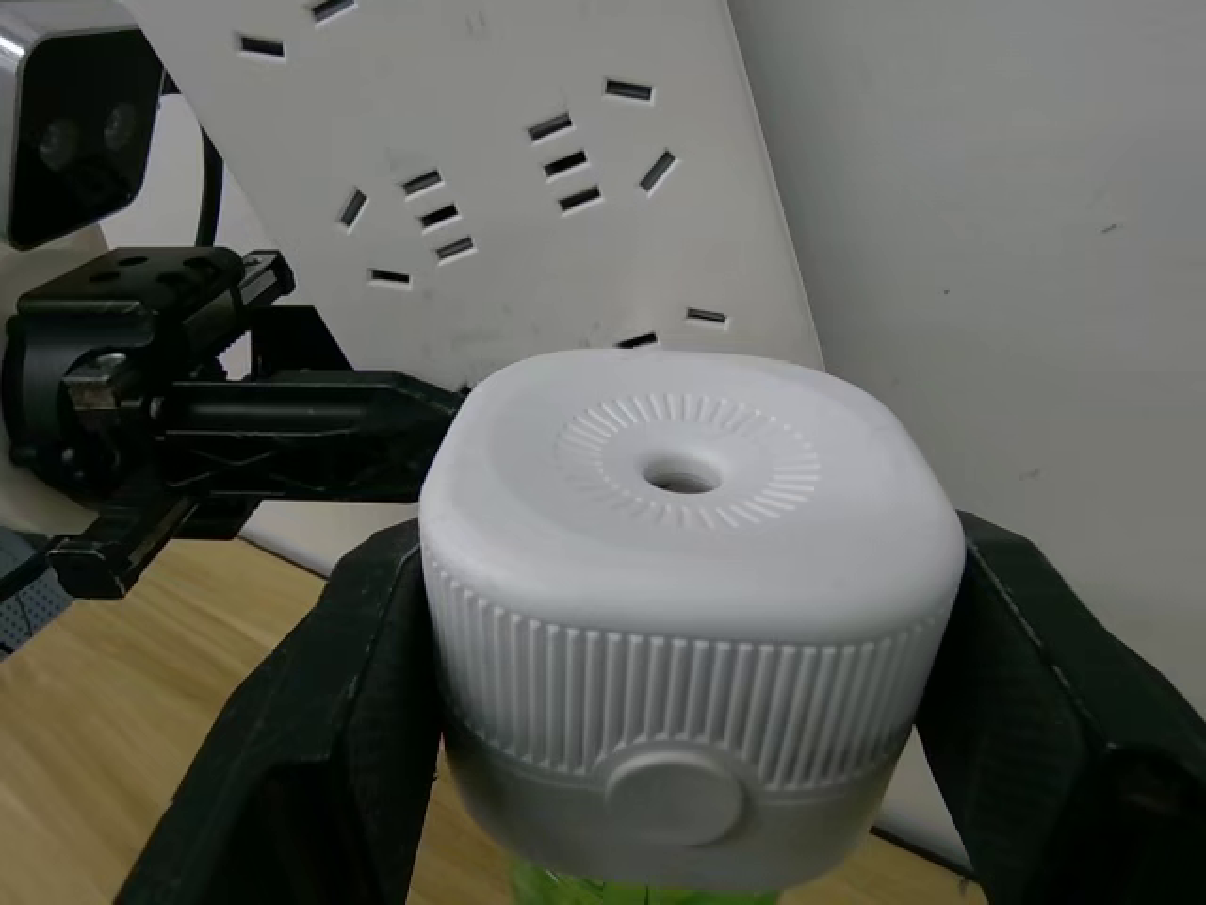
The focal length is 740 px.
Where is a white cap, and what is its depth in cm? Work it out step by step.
Position in the image: (692, 557)
Endpoints: (433, 603), (939, 636)
Apparent size = √((939 − 433)² + (636 − 603)²) = 507 px
True size ≈ 4.8 cm
Depth = focal length × true size / apparent size = 740 × 4.8 / 507 = 7.0 cm
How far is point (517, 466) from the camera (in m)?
0.078
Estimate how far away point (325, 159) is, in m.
0.119
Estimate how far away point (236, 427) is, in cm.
13.5
